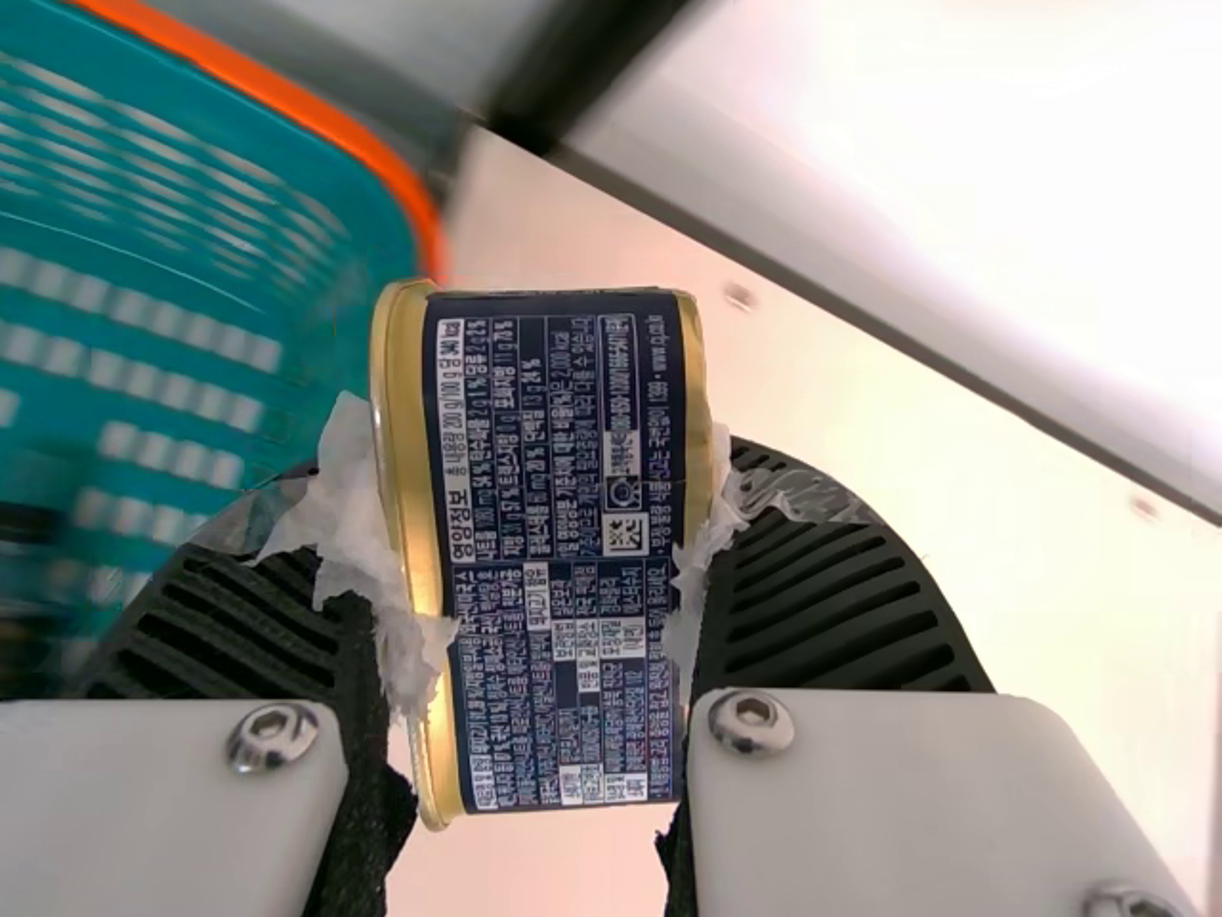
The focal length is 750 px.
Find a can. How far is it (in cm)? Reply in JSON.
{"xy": [545, 425], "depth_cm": 10.5}
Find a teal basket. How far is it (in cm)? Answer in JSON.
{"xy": [201, 253], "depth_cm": 34.6}
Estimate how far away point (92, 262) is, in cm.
33.8
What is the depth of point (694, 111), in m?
0.367
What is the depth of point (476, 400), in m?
0.104
